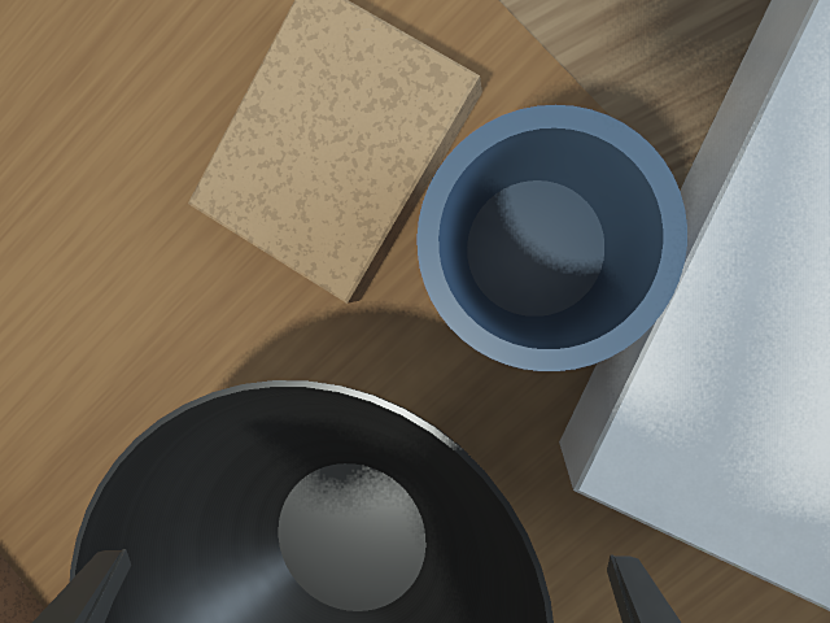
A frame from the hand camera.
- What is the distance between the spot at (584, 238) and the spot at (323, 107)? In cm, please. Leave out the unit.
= 7.5
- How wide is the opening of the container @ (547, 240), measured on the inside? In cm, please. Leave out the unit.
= 3.9
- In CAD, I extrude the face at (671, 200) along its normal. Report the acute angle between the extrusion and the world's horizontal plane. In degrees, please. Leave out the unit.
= 90
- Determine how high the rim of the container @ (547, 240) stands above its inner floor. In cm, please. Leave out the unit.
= 5.3
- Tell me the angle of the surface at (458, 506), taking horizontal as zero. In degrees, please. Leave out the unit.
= 50
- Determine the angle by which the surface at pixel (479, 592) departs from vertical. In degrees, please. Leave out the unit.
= 40
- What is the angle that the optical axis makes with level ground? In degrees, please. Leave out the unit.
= 80
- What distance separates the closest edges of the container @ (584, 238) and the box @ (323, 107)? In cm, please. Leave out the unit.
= 1.1
